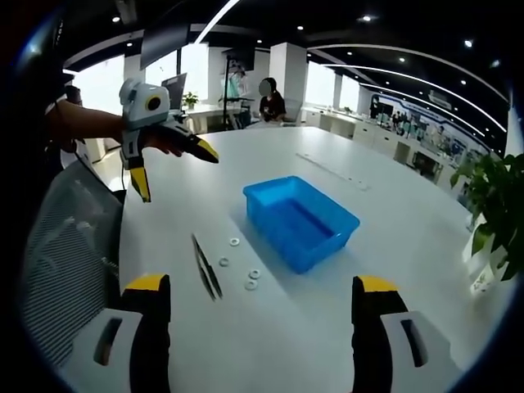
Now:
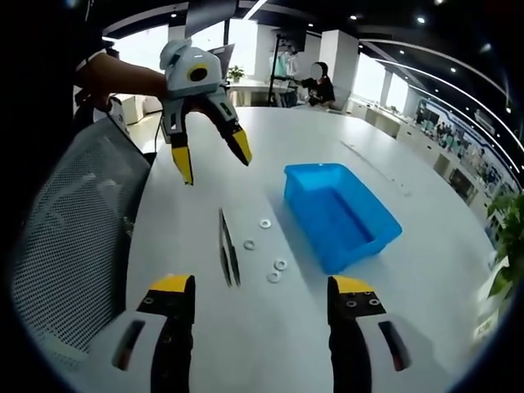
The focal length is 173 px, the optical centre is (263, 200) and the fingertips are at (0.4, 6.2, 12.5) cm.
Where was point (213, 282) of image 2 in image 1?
[198, 299]
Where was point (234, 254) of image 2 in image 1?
[212, 272]
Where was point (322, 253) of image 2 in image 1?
[290, 257]
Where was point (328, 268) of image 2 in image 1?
[298, 269]
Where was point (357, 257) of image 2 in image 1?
[323, 254]
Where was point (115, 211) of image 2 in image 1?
[96, 252]
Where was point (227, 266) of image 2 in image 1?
[208, 283]
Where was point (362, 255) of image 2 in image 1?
[327, 251]
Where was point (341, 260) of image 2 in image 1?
[308, 260]
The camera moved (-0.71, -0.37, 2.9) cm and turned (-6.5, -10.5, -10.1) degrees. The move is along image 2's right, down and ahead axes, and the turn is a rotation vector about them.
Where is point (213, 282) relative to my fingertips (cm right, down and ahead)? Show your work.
Match in image 1: (198, 299)
Lens distortion: too large to triangulate
Depth by eye ≈ 16.9 cm
Right of the camera ≈ -5.5 cm
Down from the camera ≈ 9.1 cm
From the fingertips = (right, down, depth) - fingertips = (-5.5, 9.1, 16.9) - (0.4, 6.2, 12.5) = (-5.9, 2.9, 4.4) cm
Would closing now pinch that exact spot? no
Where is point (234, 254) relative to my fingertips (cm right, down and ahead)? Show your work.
Match in image 1: (212, 272)
Lens distortion: too large to triangulate
Depth by eye ≈ 20.0 cm
Right of the camera ≈ -3.6 cm
Down from the camera ≈ 6.5 cm
From the fingertips = (right, down, depth) - fingertips = (-3.6, 6.5, 20.0) - (0.4, 6.2, 12.5) = (-4.0, 0.3, 7.5) cm
Would closing now pinch that exact spot? no
